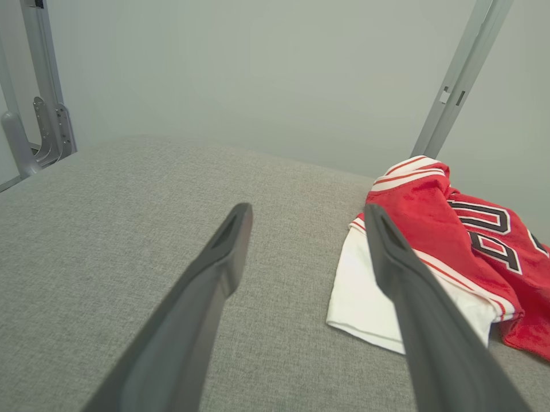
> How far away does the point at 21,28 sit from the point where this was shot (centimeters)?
Approximately 60.7 centimeters.
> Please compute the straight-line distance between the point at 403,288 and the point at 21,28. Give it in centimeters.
The distance is about 89.4 centimeters.
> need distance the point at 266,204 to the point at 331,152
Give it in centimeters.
Around 37.0 centimeters, point to point.
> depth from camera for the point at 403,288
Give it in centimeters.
Approximately 7.4 centimeters.
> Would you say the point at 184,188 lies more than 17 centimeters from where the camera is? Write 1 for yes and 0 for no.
1
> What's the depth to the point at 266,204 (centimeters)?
Estimated at 31.4 centimeters.
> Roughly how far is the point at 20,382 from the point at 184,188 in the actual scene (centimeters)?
About 20.2 centimeters apart.
